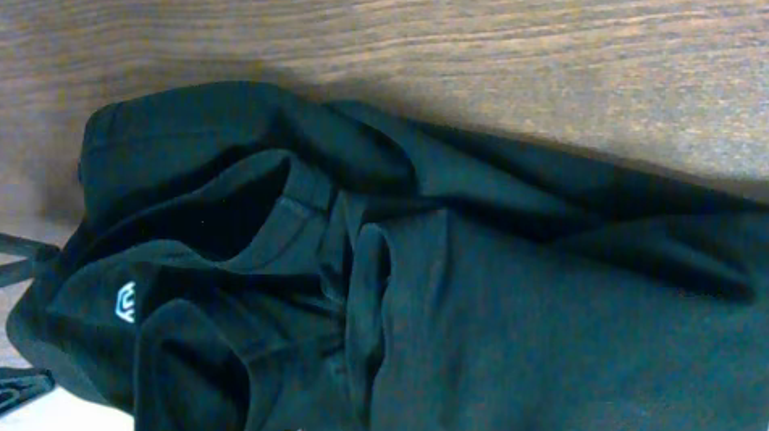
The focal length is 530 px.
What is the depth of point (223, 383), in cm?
28.7
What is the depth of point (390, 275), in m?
0.23
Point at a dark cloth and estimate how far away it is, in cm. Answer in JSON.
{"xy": [461, 299], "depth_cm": 22.5}
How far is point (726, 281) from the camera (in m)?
0.21
